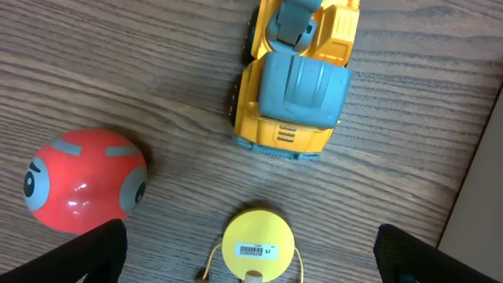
Up/down (gripper camera) from the gripper's centerline to the yellow toy truck:
Up
the yellow toy truck L/R of the gripper:
Right
the yellow toy truck ahead of fingertips along the tool axis:
1.6 in
